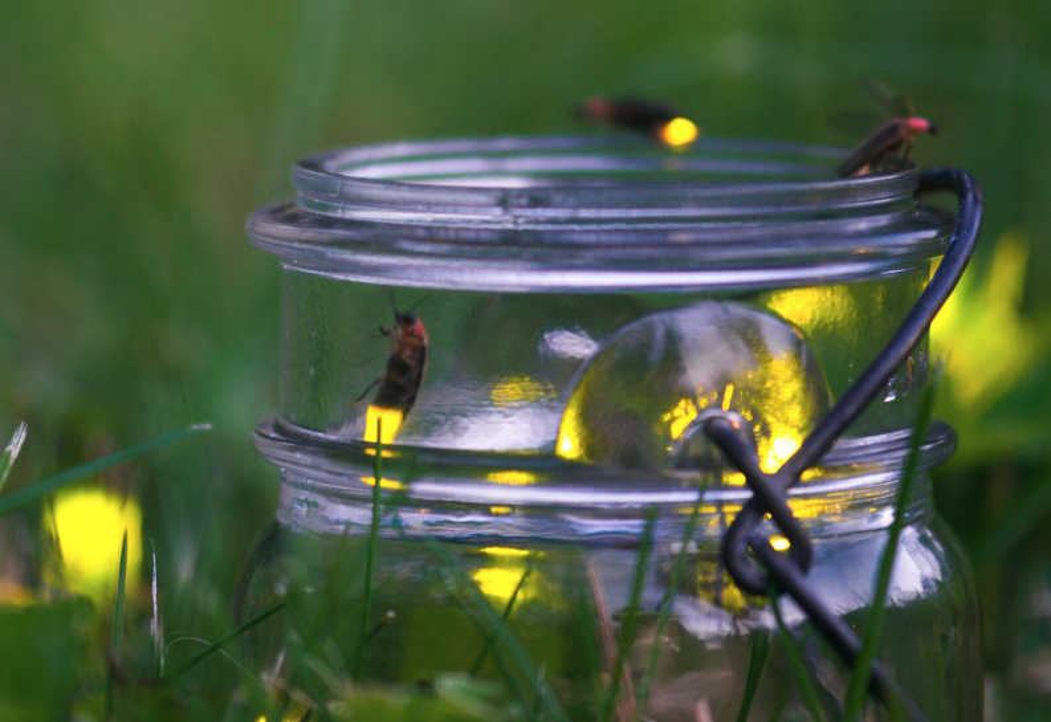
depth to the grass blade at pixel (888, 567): 18.3 cm
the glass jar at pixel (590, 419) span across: 7.8 cm
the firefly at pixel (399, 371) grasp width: 0.4 cm
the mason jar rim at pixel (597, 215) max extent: 8.0 cm
